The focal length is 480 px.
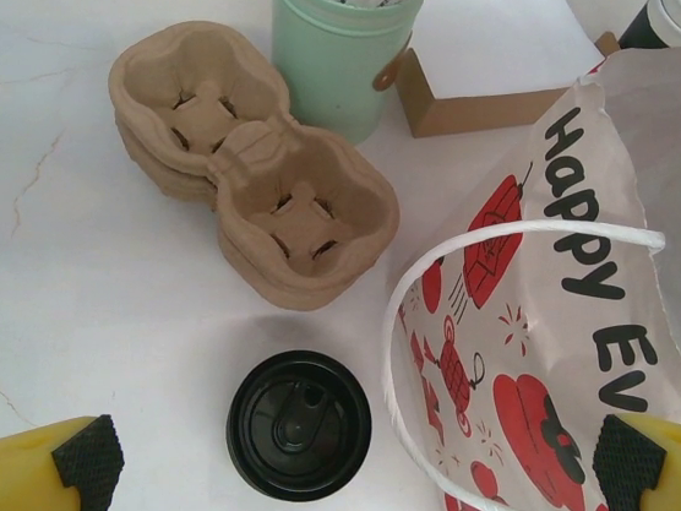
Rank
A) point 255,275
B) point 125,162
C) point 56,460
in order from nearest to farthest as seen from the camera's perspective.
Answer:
1. point 56,460
2. point 255,275
3. point 125,162

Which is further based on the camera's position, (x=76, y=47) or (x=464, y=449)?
(x=76, y=47)

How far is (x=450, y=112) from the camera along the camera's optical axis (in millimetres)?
429

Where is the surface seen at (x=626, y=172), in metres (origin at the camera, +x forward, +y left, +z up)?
(0.145, -0.087, 0.025)

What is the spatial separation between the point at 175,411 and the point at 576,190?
0.297 metres

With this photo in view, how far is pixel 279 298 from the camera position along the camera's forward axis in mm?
316

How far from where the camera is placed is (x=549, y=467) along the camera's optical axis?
0.183 m

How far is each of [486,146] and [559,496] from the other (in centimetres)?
34.9

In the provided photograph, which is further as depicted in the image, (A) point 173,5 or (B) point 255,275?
(A) point 173,5

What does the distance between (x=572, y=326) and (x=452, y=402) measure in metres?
0.122

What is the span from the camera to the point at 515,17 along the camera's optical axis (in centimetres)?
47.2

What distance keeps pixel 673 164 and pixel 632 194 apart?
0.444 feet

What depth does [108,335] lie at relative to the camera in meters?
0.351

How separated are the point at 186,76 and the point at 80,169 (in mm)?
124

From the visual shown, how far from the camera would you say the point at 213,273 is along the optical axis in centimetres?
37.8

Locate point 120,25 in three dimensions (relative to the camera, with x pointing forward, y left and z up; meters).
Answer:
(0.450, 0.205, 0.215)

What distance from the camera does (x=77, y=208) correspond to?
1.250ft

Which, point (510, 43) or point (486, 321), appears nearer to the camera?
point (486, 321)

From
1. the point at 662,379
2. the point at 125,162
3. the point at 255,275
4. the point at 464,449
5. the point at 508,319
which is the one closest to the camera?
the point at 662,379

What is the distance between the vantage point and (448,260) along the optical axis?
10.02 inches

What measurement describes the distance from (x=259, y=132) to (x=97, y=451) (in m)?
0.261

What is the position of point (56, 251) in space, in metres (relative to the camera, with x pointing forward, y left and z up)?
(0.367, 0.216, 0.003)

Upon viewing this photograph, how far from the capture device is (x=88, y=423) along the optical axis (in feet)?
0.284
